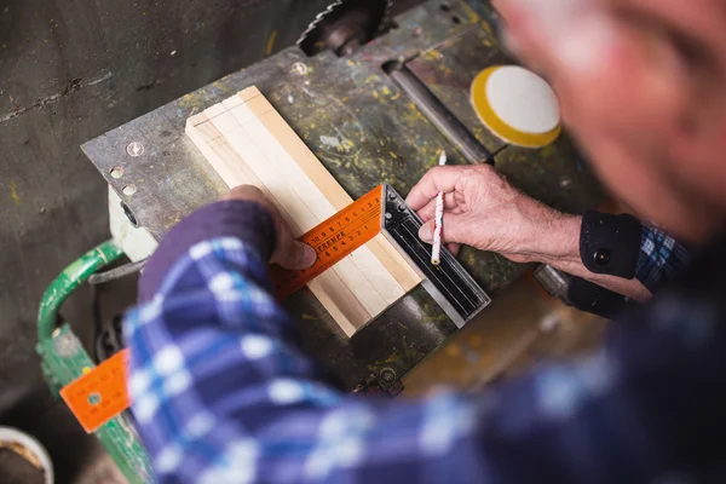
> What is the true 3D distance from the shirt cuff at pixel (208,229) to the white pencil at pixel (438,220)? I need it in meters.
~0.270 meters
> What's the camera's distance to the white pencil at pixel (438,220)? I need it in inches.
Around 36.5 inches.
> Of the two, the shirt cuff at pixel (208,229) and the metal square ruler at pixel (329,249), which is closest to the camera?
Should be the shirt cuff.
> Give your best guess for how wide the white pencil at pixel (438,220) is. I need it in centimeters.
Close to 0.9 centimeters.
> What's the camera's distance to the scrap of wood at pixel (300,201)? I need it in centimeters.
Somewhere near 90.6 centimeters.
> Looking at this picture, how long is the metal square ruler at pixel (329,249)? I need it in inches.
Somewhere around 15.4 inches.
